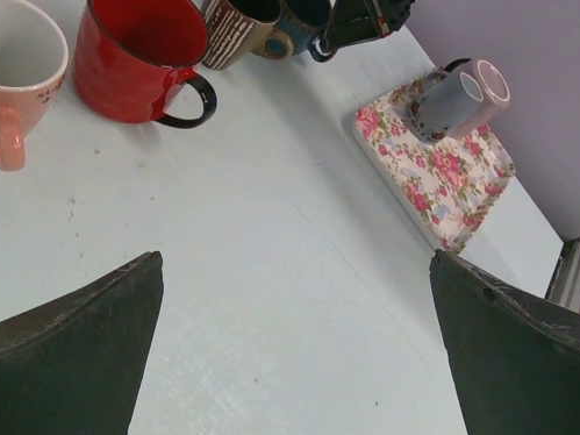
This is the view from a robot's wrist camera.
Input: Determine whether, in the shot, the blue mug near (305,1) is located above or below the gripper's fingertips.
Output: above
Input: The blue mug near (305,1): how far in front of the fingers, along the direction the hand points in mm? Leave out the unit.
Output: 409
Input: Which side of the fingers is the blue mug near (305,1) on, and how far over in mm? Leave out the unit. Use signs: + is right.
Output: 6
